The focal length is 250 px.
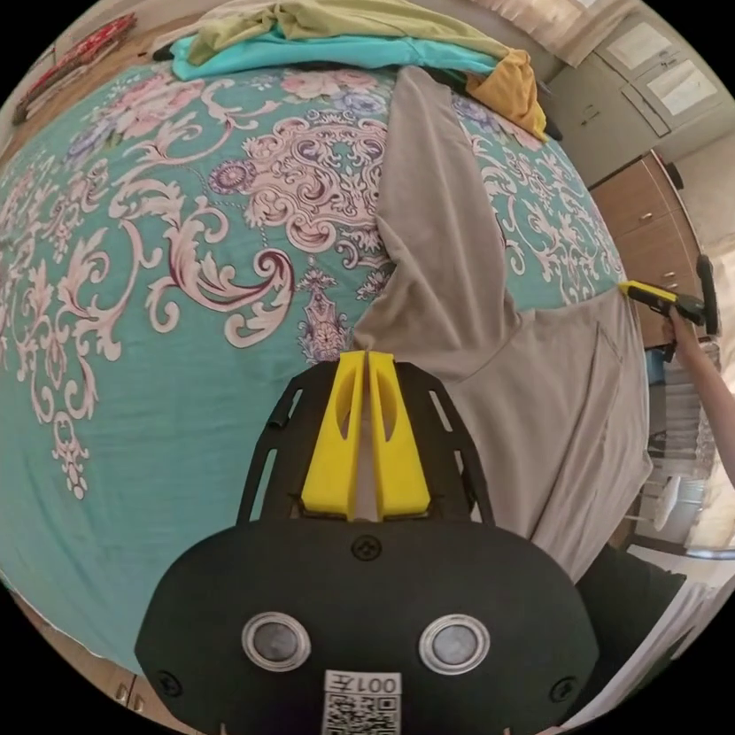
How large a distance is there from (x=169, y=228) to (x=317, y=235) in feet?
0.458

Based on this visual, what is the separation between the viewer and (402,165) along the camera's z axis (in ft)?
0.721

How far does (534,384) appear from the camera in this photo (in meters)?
0.243

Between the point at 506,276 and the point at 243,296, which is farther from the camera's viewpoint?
the point at 506,276

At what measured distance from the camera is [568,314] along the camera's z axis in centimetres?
27.8

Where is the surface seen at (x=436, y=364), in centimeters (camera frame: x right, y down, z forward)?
(6.1, -0.3, 21.7)

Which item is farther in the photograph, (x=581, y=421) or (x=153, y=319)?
(x=581, y=421)

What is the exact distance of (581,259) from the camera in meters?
0.307

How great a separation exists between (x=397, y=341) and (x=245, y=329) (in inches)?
4.89

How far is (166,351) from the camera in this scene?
0.159 metres

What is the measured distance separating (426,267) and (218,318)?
0.184 metres

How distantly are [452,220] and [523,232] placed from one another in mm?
135

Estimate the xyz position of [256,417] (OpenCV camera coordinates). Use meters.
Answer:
(-0.083, 0.038, 0.175)

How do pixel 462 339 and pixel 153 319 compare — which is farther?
pixel 462 339

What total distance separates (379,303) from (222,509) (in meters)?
0.212

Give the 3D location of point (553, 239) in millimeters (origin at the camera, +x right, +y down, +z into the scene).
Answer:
(287, -193, 287)

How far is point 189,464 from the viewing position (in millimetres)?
159

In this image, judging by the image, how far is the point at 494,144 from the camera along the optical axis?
0.280m

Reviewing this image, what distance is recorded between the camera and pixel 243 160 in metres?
0.178

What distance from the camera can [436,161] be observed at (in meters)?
0.231

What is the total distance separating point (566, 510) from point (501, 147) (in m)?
0.573
